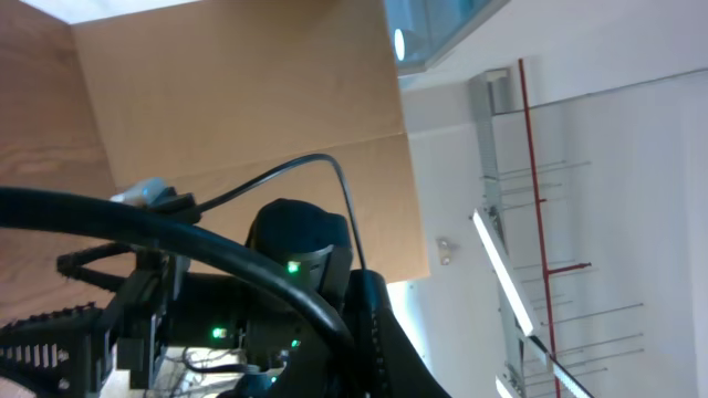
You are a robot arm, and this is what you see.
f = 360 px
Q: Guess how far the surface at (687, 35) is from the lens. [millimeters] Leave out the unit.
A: 1559
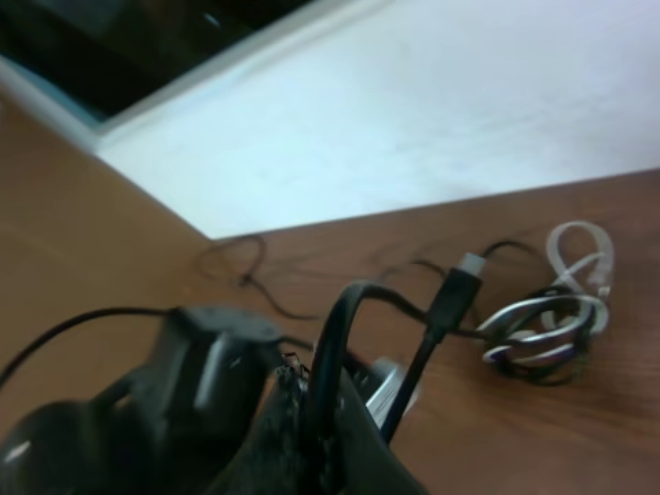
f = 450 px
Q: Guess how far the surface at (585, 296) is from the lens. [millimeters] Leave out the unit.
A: 557
